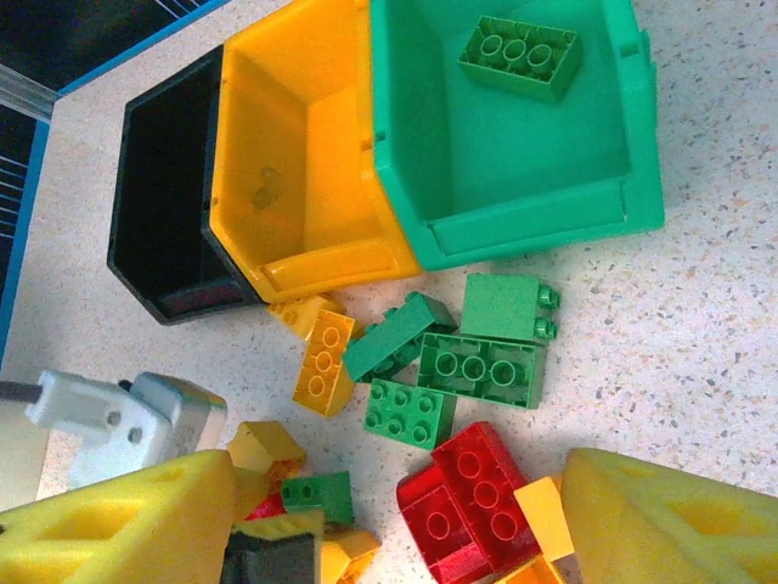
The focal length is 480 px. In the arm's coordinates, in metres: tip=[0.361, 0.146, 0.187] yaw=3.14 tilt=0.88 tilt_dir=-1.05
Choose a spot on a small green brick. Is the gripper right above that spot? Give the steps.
Small green brick: pixel (409, 414)
Spot straight below the gripper: (576, 445)
Offset right in the image ≈ -0.084 m
Offset up in the image ≈ 0.017 m
Image right, in the arm's axes = (cos(yaw), sin(yaw)) = (cos(3.14), sin(3.14)) = (-1.000, 0.002)
Image up, in the arm's axes = (-sin(yaw), cos(yaw)) = (-0.002, -1.000)
Move = offset right × image right + offset up × image up = -0.084 × (-1.000, 0.002) + 0.017 × (-0.002, -1.000) = (0.084, -0.017) m
New position = tip + move = (0.361, 0.146) + (0.084, -0.017) = (0.445, 0.129) m
Distance to move = √(0.084² + (-0.017)²) = 0.086 m
Lined up (within 0.02 m)? 0.086 ≥ 0.02, so no
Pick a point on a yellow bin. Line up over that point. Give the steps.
Yellow bin: pixel (304, 218)
Spot straight below the gripper: (576, 445)
Offset right in the image ≈ -0.176 m
Offset up in the image ≈ 0.163 m
Image right, in the arm's axes = (cos(yaw), sin(yaw)) = (cos(3.14), sin(3.14)) = (-1.000, 0.002)
Image up, in the arm's axes = (-sin(yaw), cos(yaw)) = (-0.002, -1.000)
Move = offset right × image right + offset up × image up = -0.176 × (-1.000, 0.002) + 0.163 × (-0.002, -1.000) = (0.176, -0.163) m
New position = tip + move = (0.361, 0.146) + (0.176, -0.163) = (0.537, -0.017) m
Distance to move = √(0.176² + (-0.163)²) = 0.240 m
Lined up already (within 0.02 m)? 0.240 ≥ 0.02, so no
